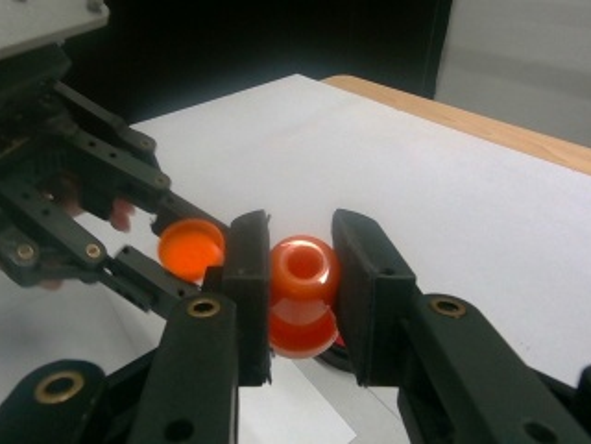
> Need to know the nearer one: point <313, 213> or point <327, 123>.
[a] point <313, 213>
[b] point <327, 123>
a
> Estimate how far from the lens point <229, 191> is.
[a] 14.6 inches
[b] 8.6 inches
a
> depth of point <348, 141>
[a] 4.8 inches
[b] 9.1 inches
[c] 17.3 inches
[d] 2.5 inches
c
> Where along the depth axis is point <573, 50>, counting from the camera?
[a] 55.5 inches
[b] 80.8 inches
a
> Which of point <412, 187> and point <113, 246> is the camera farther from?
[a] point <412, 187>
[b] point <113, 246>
a
